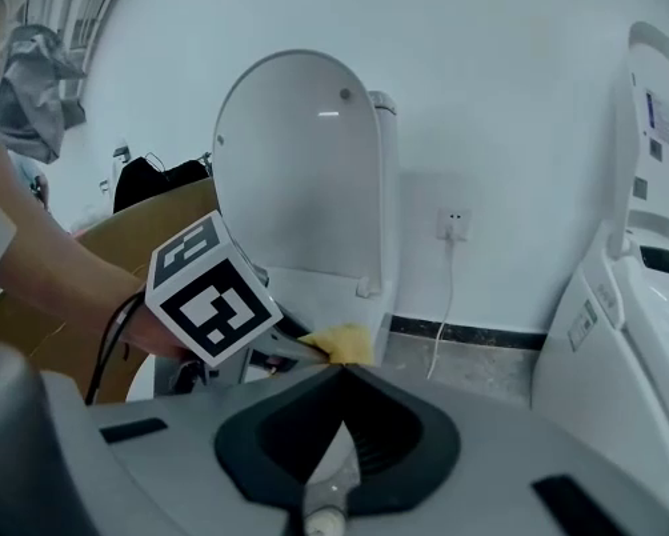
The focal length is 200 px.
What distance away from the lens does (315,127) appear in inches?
10.40

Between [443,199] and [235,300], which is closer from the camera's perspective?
[235,300]

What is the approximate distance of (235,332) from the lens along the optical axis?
0.125 m

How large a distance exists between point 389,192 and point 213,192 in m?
0.457

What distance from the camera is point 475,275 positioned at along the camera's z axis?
0.515 meters

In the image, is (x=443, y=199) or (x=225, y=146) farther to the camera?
(x=443, y=199)

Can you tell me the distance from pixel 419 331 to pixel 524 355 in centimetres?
42.9

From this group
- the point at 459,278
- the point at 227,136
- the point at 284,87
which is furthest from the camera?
the point at 459,278

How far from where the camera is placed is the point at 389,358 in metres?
0.678

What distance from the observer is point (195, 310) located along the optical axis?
0.352 ft

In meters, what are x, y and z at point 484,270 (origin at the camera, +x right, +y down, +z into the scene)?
(0.431, 0.005, 0.495)

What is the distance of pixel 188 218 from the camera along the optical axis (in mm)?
432

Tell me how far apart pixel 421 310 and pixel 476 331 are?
8.72 inches

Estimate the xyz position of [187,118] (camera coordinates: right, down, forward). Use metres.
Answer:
(-0.624, -0.627, 0.626)

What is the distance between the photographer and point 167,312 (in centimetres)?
9.8

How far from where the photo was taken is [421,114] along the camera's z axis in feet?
1.215

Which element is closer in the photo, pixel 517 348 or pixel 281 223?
pixel 281 223

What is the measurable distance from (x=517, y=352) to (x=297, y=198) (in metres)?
0.895

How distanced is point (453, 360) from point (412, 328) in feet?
0.629

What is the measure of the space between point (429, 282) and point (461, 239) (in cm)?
16.9

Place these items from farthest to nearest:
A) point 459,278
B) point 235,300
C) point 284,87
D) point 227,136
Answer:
point 459,278
point 227,136
point 284,87
point 235,300

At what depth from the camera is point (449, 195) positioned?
441mm

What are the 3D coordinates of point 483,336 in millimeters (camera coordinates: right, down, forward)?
(536, 250, 603)
